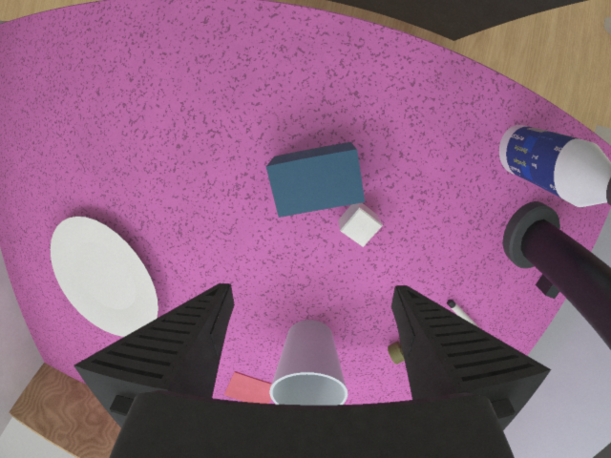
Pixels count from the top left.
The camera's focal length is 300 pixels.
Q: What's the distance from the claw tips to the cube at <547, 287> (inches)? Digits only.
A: 15.9
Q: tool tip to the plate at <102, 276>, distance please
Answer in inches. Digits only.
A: 15.4
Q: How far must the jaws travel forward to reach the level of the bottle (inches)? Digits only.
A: 3.5
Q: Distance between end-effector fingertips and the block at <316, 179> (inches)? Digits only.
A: 6.0
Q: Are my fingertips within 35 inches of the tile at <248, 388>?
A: yes
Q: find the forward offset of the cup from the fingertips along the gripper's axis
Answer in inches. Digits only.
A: 4.8
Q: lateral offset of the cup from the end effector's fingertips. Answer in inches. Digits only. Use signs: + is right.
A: -0.3
